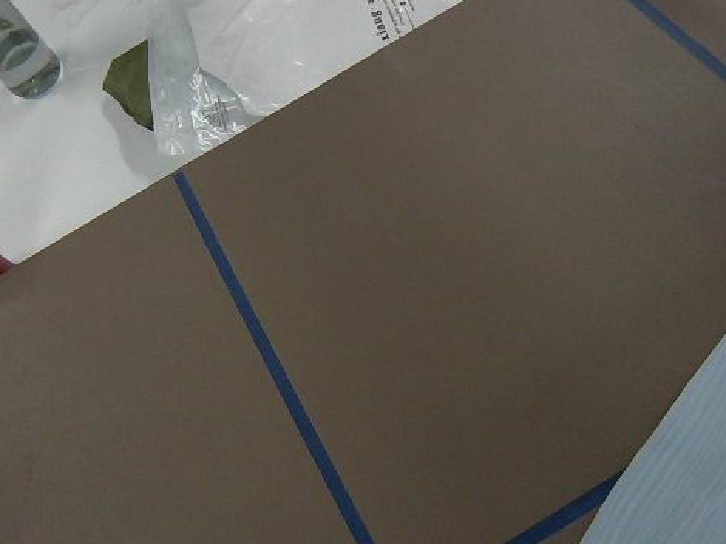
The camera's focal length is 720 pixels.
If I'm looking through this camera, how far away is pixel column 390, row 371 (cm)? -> 49.6
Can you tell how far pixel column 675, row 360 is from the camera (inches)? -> 18.0
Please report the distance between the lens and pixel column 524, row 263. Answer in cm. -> 51.1
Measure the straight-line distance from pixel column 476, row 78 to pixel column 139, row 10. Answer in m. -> 0.496
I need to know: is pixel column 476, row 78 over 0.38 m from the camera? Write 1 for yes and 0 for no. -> 1
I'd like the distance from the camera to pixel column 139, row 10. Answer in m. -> 0.887
